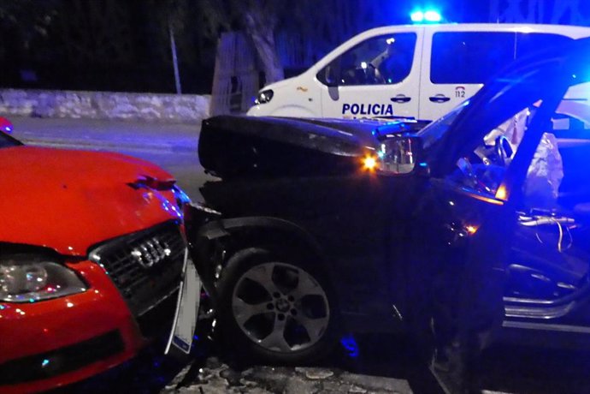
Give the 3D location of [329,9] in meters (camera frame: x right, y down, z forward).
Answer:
(0.81, -4.39, 14.44)

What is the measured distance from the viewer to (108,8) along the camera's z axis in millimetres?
16719

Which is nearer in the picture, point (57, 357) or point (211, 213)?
point (57, 357)

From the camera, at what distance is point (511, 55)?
7.82 metres

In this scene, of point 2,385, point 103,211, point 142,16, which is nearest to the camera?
point 2,385

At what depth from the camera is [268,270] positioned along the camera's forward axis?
3229 millimetres

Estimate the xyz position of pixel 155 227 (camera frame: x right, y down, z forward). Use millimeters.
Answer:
(-713, 155, 3133)

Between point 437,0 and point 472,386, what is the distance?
574 inches

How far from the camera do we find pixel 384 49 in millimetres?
8297

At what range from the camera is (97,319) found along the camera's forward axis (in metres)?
2.60

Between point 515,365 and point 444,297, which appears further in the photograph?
point 515,365

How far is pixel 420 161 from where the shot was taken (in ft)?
10.0

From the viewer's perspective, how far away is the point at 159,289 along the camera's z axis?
299 cm

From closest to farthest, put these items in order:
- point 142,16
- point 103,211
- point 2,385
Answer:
point 2,385
point 103,211
point 142,16

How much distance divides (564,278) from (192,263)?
2.04 m

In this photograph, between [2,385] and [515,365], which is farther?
[515,365]

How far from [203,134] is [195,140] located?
799 cm

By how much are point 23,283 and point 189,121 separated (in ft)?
37.2

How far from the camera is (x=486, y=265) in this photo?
2.62 meters

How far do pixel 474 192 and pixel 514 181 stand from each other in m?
0.18

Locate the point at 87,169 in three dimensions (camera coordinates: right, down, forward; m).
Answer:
(-1.15, -0.15, 3.40)

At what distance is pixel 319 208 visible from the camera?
3121 mm

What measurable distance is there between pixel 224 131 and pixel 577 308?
2.02 metres
